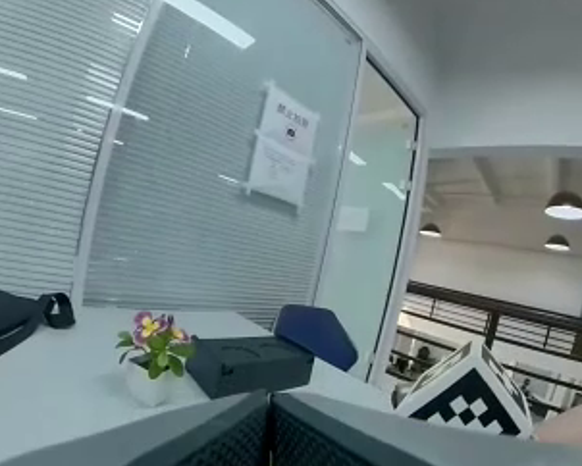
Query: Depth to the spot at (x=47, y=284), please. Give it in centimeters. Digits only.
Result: 65.7
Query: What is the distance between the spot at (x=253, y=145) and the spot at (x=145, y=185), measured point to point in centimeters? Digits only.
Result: 45.7
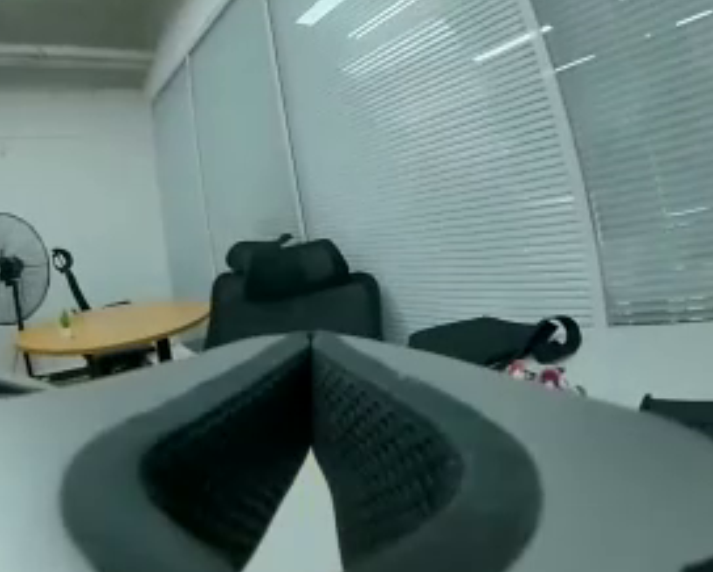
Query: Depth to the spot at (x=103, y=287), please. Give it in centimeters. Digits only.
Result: 300.1
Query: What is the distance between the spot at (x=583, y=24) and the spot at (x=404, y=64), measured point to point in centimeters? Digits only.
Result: 52.4
